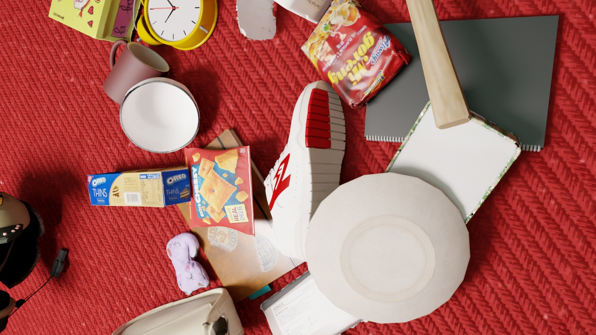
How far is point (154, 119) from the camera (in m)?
0.63
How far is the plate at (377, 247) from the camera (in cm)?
49.0
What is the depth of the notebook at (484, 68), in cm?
51.8
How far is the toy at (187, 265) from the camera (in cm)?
70.4
